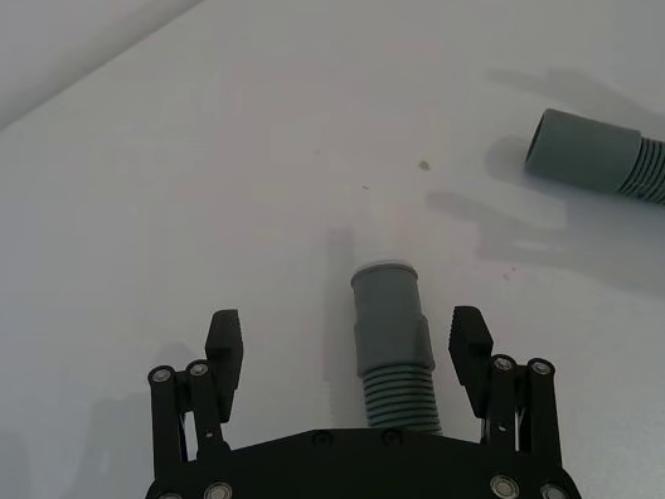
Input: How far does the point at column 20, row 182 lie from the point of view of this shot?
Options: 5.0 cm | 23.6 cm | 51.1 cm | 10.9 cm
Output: 23.6 cm
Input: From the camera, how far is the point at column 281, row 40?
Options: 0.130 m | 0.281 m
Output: 0.281 m
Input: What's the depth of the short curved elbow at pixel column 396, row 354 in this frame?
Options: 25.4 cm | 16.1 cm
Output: 16.1 cm
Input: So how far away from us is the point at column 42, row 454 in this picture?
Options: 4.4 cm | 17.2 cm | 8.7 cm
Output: 17.2 cm
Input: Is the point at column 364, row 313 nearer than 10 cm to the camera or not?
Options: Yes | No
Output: No
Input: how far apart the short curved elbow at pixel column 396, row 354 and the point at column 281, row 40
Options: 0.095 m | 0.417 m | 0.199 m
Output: 0.199 m
